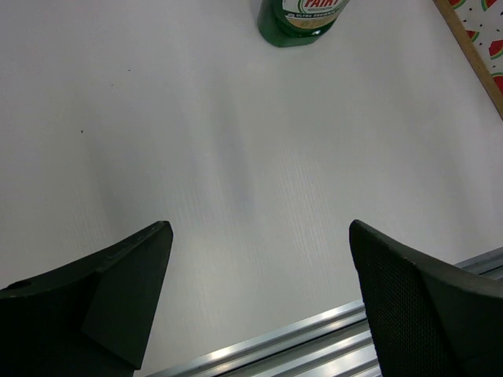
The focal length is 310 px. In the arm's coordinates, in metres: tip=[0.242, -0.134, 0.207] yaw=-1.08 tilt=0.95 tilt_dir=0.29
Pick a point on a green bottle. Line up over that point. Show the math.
Green bottle: pixel (288, 23)
Spot straight below the gripper: (212, 215)
Gap right in the picture: about 0.070 m
Gap up in the picture: about 0.194 m
Picture right, in the arm's axes = (cos(yaw), sin(yaw)) = (cos(-1.08), sin(-1.08)) = (0.471, -0.882)
Picture up, in the arm's axes = (-sin(yaw), cos(yaw)) = (0.882, 0.471)
Move = gap right * picture right + gap up * picture up = 0.070 * (0.471, -0.882) + 0.194 * (0.882, 0.471) = (0.204, 0.030) m
New position = tip + move = (0.242, -0.134) + (0.204, 0.030) = (0.446, -0.104) m
Length of the move = sqrt(0.204^2 + 0.030^2) = 0.206 m
Lined up before moving (within 0.02 m)? 0.206 >= 0.02, so no
